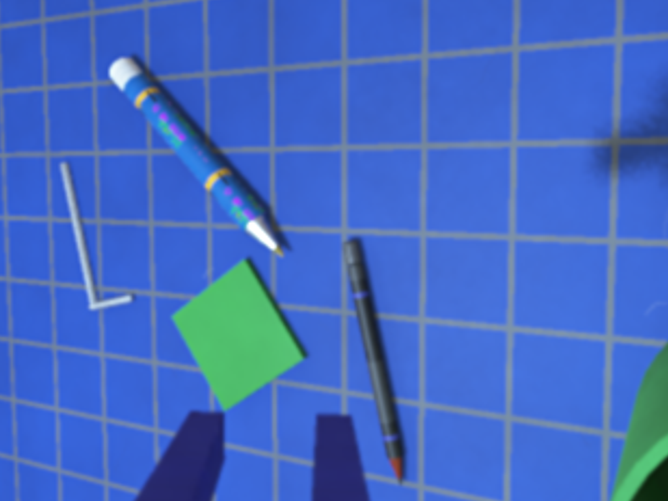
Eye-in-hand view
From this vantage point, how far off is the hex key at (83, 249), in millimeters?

369 mm

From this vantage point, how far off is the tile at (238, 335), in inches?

12.9 in

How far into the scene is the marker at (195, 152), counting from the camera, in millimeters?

320 mm

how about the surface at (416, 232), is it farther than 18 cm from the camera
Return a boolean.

true

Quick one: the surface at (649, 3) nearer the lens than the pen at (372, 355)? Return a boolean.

true

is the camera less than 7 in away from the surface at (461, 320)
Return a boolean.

false

